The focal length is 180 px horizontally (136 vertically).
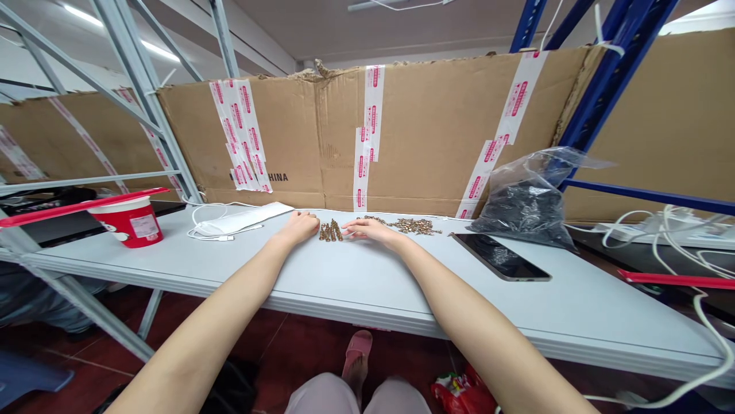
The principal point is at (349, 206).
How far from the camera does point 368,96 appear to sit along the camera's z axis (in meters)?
0.443

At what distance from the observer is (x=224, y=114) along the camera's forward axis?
20.74 inches

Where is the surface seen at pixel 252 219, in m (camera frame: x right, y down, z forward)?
(-0.282, 0.049, 0.520)

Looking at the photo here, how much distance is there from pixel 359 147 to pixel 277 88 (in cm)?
29.0

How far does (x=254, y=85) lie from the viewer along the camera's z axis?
477 millimetres

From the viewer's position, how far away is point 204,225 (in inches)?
18.76

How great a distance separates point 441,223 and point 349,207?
28.3cm

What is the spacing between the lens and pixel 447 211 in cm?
55.5

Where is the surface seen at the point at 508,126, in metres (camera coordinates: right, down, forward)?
(0.376, -0.251, 0.426)

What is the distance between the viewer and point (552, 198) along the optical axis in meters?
0.374

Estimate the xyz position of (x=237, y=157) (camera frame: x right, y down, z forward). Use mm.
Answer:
(-372, -213, 595)

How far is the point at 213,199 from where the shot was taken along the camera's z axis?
71.3cm

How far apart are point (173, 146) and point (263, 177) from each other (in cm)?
31.9

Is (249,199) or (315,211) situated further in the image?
(249,199)

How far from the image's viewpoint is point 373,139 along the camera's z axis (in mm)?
491

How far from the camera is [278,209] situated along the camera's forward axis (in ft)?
1.963

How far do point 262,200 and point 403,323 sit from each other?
0.632 m

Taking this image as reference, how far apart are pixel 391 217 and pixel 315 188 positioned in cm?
27.8

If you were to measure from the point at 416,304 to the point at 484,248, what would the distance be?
0.359 metres
